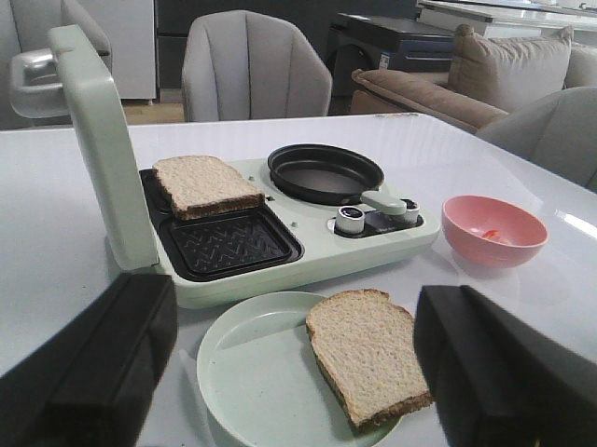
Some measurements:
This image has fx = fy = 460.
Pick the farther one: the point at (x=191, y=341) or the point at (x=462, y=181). the point at (x=462, y=181)
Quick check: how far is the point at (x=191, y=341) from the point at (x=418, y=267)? 30.2 cm
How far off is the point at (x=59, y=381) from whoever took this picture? 7.1 cm
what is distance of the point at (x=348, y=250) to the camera 49.9 cm
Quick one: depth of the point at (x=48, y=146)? 77.2 cm
